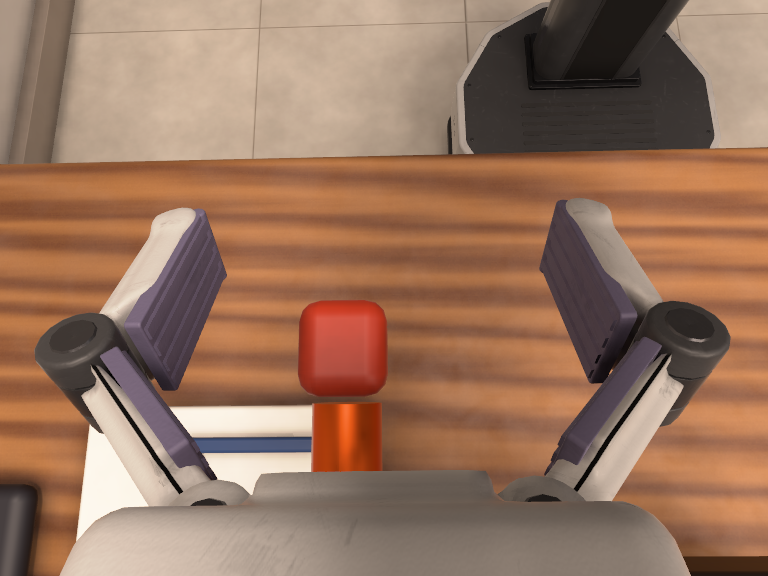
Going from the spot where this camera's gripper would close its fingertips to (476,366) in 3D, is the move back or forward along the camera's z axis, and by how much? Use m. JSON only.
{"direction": "forward", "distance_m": 0.265}

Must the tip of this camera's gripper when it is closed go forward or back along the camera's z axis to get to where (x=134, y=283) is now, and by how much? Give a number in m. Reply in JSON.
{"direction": "back", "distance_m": 0.031}

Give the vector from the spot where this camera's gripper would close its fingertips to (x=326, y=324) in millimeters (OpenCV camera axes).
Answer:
(-14, 24, -15)

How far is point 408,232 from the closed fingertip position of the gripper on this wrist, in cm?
29.4

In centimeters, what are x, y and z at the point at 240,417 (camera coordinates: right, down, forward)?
(-11.7, 10.6, 37.9)

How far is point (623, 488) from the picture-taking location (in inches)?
14.84

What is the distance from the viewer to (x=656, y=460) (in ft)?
1.249

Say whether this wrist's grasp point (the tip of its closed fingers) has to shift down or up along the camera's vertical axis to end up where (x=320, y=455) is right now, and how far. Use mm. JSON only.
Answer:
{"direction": "down", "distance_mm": 59}

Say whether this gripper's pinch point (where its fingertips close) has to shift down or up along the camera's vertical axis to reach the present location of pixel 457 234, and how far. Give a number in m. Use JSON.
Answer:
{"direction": "up", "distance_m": 0.034}

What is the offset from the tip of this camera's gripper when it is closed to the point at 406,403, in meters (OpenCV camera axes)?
(0.020, 0.113, 0.260)

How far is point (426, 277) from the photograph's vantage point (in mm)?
418

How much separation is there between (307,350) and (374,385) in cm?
1.9

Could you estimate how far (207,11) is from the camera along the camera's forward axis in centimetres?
137.1

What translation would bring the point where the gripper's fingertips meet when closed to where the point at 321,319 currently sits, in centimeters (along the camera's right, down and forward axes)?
(-1.5, 2.3, -1.5)

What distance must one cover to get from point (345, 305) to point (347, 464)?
42 mm

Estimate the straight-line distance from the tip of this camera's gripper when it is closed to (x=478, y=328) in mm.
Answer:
288

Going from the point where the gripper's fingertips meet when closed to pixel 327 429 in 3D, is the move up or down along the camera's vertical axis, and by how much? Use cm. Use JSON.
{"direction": "down", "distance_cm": 5.2}

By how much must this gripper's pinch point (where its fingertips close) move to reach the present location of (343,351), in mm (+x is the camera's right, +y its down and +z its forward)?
(-9, 31, -17)

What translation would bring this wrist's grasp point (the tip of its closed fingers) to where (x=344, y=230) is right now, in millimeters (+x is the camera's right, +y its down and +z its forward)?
(-36, -39, 293)

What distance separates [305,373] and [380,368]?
0.019m
